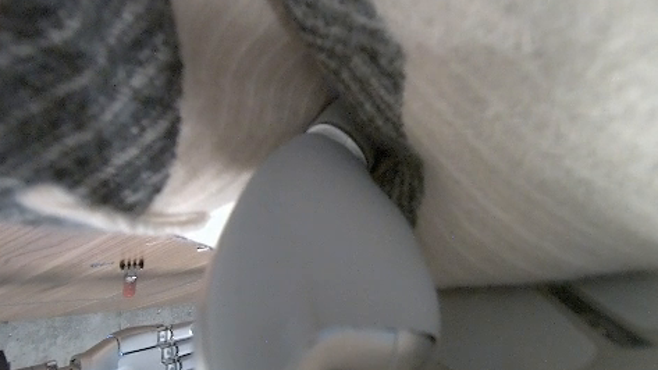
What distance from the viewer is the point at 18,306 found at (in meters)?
0.520

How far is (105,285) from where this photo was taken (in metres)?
0.495

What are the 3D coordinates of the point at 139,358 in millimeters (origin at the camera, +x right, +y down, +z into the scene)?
(-238, 201, 379)

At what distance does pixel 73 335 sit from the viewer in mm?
728

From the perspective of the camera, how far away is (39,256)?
1.016 feet

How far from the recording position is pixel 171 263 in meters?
0.427

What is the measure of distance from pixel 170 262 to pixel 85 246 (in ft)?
0.400

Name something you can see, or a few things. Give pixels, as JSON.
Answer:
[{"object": "scarf", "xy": [558, 99]}]

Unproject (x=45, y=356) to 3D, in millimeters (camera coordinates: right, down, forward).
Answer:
(-640, 358, 686)

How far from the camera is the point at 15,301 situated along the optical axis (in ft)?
1.555

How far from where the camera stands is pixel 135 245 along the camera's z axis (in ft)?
1.084

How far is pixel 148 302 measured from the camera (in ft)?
2.382
